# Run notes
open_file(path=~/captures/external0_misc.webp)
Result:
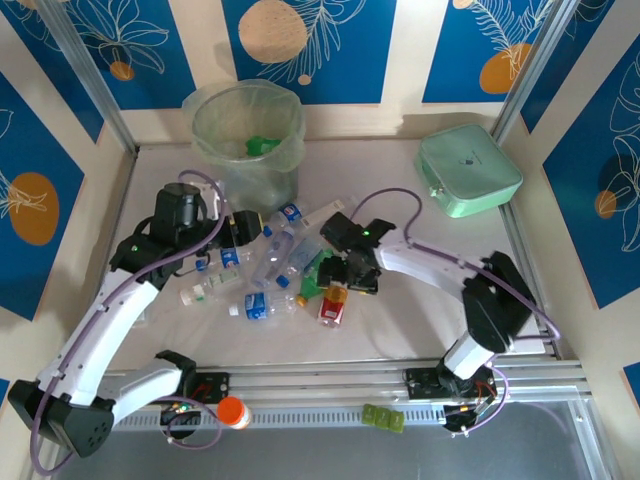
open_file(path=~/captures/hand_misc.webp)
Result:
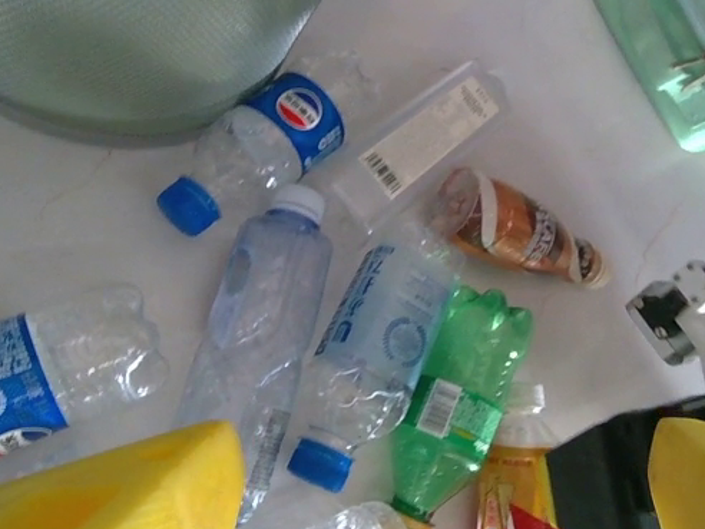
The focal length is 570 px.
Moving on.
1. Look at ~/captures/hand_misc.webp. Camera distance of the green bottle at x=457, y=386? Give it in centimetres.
33.0 centimetres.
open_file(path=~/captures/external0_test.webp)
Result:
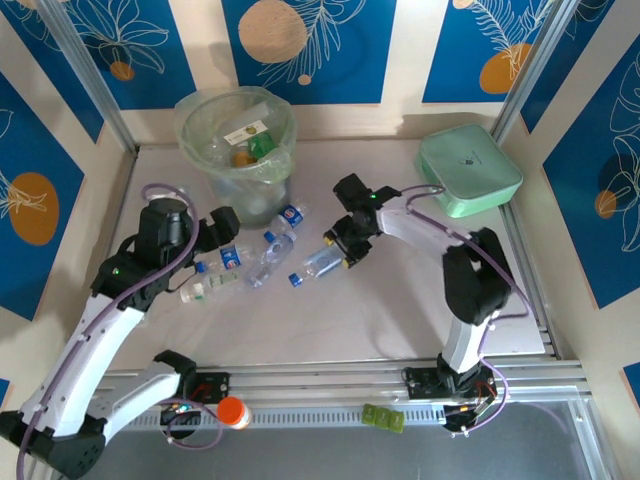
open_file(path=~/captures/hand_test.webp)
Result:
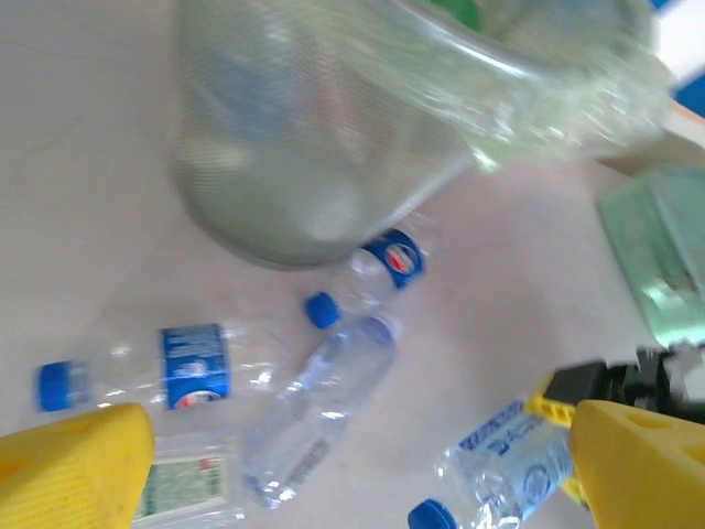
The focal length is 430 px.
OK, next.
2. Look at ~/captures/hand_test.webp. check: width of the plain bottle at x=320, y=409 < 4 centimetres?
No.
